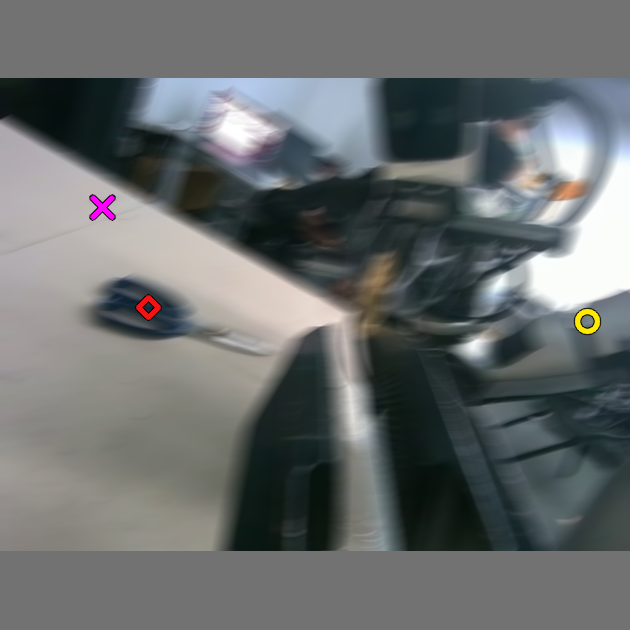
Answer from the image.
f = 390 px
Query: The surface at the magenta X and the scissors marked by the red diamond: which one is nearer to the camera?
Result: scissors marked by the red diamond
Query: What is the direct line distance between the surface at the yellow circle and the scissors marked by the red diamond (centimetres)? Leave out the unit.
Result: 37.7
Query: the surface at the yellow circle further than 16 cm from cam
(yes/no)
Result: Yes.
